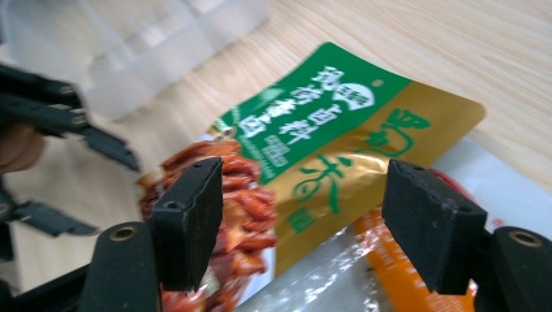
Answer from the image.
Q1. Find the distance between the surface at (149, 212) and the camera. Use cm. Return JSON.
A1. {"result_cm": 23.1}

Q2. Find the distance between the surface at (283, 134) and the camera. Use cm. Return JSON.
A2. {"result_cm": 22.1}

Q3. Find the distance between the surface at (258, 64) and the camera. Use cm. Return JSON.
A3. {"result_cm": 29.1}

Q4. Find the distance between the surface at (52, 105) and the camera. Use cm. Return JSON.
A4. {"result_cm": 18.4}

